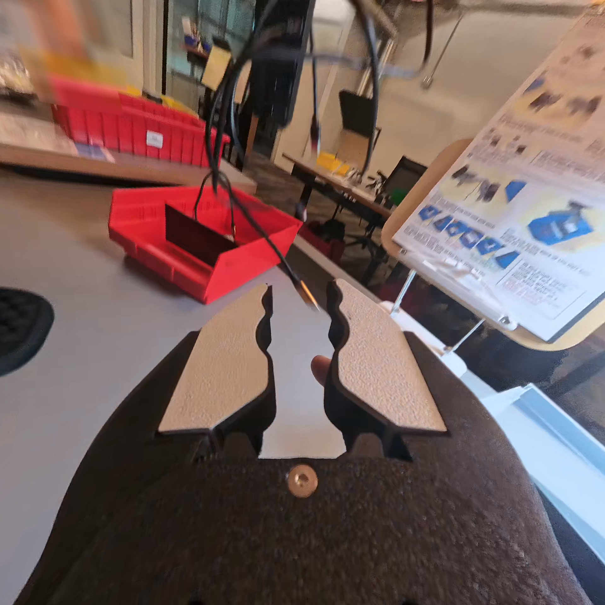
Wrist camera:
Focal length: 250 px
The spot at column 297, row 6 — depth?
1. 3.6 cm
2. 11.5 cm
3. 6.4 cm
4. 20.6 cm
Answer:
4. 20.6 cm
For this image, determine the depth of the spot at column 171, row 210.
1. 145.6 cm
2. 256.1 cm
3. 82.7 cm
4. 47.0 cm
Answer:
4. 47.0 cm
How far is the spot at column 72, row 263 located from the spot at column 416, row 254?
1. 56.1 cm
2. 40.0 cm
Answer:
1. 56.1 cm
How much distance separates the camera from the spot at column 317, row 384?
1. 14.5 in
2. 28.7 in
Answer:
1. 14.5 in
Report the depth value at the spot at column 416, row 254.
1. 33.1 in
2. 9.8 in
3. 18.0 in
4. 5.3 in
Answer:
3. 18.0 in
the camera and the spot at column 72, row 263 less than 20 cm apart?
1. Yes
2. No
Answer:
2. No
